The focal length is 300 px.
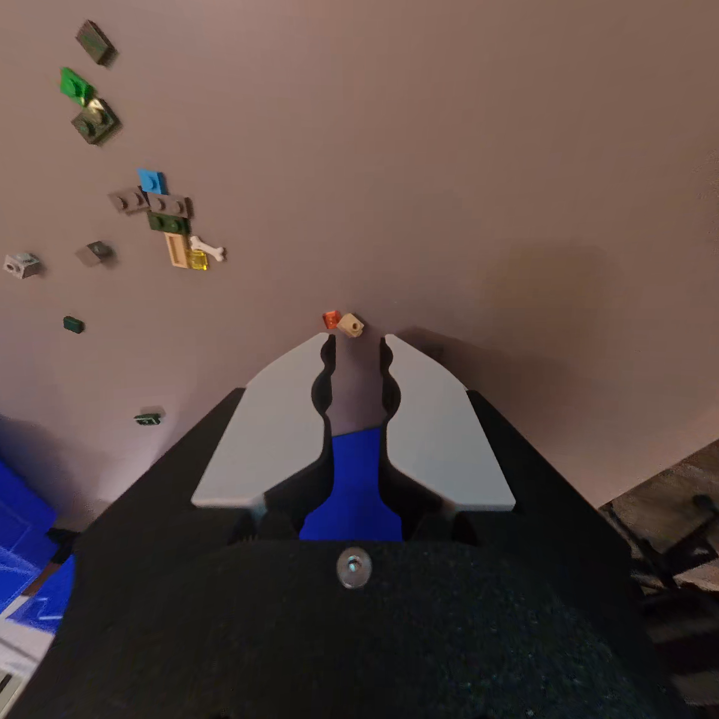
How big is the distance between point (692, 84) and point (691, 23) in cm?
1.6

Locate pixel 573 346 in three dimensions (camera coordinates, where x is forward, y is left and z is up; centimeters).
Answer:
(15.5, -11.0, 0.7)

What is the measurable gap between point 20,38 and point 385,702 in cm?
20.7

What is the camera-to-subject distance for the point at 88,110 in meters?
0.11

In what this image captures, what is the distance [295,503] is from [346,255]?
10.7 cm

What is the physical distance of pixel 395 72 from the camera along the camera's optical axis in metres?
0.10

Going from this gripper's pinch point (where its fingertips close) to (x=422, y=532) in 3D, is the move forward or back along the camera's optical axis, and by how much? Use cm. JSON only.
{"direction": "back", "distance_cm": 8.6}

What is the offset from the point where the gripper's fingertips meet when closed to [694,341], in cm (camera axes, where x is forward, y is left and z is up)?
(0.3, -16.5, -0.1)

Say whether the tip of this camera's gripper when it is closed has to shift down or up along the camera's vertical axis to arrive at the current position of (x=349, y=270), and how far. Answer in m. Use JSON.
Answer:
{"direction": "up", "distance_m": 0.033}

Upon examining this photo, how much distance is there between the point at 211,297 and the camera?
158 millimetres

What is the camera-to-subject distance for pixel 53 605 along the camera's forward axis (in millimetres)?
176

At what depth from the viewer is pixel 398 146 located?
11.3cm

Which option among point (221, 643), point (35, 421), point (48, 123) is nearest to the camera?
point (221, 643)

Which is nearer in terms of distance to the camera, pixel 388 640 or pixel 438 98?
pixel 388 640

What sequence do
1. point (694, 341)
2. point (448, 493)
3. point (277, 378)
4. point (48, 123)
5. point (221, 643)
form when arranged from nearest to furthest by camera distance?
1. point (221, 643)
2. point (448, 493)
3. point (277, 378)
4. point (48, 123)
5. point (694, 341)

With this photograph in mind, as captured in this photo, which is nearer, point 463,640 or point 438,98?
point 463,640

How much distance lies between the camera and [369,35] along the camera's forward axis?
0.10 metres

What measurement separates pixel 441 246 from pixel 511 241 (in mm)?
29

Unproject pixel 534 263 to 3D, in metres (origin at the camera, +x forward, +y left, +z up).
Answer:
(0.133, -0.077, 0.042)

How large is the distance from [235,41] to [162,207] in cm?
6.6

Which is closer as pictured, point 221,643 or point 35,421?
point 221,643

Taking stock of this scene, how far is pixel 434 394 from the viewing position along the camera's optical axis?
0.09m

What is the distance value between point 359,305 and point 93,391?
0.20 meters

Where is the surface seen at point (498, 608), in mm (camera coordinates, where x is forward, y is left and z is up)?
(45, -21, -37)

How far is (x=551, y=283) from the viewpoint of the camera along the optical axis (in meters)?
0.14

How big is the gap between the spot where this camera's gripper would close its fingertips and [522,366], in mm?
94

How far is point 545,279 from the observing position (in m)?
0.14
